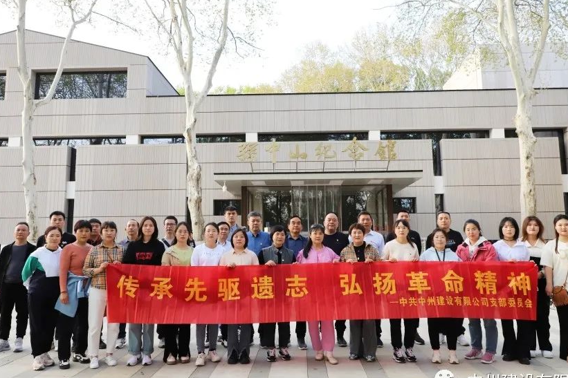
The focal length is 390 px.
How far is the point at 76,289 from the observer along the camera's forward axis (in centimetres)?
432

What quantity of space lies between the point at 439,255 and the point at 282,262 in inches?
72.8

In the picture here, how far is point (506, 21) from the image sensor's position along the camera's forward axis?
13297 millimetres

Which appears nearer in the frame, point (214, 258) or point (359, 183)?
point (214, 258)

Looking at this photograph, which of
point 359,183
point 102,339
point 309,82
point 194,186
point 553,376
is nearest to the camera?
point 553,376

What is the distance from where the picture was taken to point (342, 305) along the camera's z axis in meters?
4.40

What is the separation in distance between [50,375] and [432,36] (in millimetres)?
27119

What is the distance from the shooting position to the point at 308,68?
90.3 feet

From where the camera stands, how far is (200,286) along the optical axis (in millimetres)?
4453

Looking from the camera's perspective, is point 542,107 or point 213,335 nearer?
point 213,335

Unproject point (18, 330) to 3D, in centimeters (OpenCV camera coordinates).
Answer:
(-336, 179, 493)

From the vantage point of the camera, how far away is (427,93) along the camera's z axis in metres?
16.9

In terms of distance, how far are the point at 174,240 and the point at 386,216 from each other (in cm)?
1118

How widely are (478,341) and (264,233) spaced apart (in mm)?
2929

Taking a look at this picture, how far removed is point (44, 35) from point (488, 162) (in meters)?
20.4

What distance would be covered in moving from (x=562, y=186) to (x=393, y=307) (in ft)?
53.1

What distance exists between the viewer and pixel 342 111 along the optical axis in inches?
670

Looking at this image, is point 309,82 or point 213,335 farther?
point 309,82

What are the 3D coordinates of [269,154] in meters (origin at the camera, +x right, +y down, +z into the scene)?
(-0.63, -1.49, 16.69)

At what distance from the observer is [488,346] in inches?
170

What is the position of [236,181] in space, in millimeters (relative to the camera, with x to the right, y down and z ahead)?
(-1771, -286, 14408)

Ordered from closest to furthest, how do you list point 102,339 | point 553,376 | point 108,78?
point 553,376, point 102,339, point 108,78

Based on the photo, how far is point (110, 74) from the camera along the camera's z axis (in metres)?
17.7
